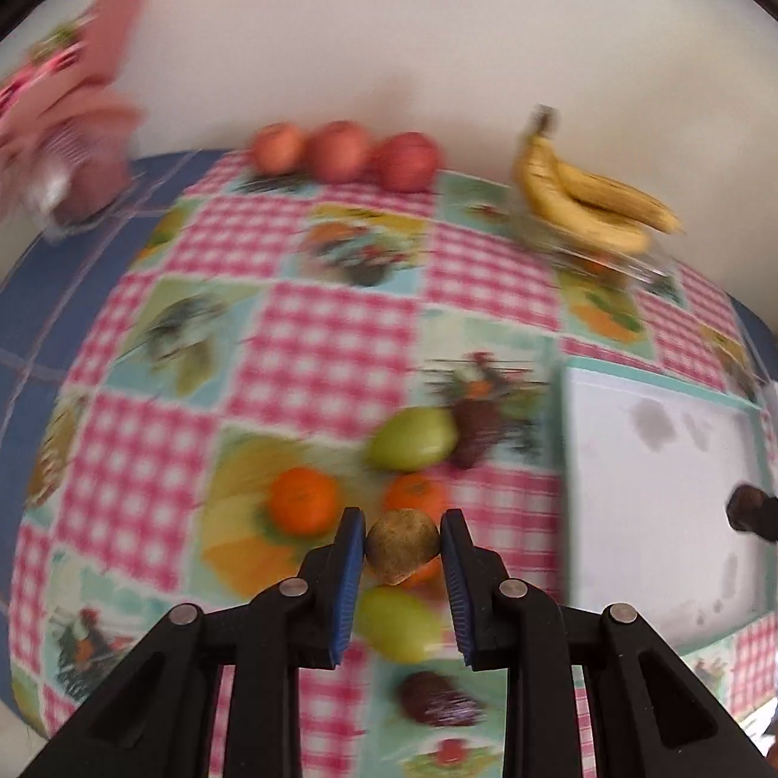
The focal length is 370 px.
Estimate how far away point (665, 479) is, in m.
0.250
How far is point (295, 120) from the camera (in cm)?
34.0
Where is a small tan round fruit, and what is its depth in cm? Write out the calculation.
Location: (403, 538)
Endpoints: (371, 565), (431, 519)
Size in the image = √((431 − 371)² + (565 − 519)²) = 76 px
Actual size ≈ 2.5 cm
Depth = focal length × actual size ÷ size in the image = 370 × 2.5 ÷ 76 = 12.2 cm
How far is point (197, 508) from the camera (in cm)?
20.3
